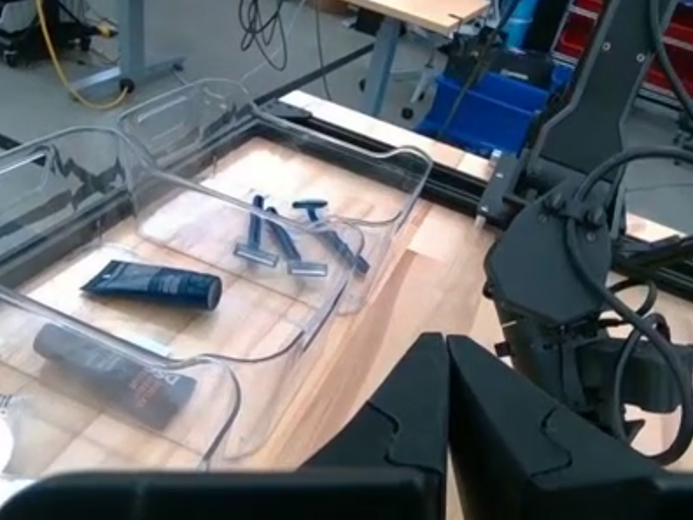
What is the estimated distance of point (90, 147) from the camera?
0.477 meters

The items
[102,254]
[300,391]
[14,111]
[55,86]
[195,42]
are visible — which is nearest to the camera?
[300,391]

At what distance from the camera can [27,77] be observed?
2.617 meters

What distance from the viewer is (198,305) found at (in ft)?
1.510

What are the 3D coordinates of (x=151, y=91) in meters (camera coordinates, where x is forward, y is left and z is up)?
(2.731, 0.904, 0.784)

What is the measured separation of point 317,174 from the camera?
2.299 feet

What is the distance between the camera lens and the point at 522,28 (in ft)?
12.092

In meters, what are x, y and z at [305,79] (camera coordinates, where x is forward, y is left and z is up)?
(3.198, 0.222, 1.005)

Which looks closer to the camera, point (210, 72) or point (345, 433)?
point (345, 433)

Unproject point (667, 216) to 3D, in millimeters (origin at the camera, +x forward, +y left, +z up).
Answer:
(2812, -1675, 229)

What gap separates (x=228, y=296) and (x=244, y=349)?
6.3 cm

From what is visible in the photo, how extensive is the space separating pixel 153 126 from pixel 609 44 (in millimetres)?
393

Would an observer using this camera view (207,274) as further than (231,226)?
No

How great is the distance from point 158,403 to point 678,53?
4.195 meters

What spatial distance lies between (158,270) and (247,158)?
0.260m

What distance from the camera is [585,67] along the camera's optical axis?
1.193 feet

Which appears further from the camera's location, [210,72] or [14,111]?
[210,72]

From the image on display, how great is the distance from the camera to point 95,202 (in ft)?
1.665

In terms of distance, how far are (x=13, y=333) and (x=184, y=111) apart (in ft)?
0.893

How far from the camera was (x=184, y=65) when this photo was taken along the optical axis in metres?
3.061

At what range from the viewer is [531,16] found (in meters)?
3.678

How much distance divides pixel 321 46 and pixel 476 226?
3.259 m

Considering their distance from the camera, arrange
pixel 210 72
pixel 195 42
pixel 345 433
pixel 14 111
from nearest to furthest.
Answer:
pixel 345 433 < pixel 14 111 < pixel 210 72 < pixel 195 42
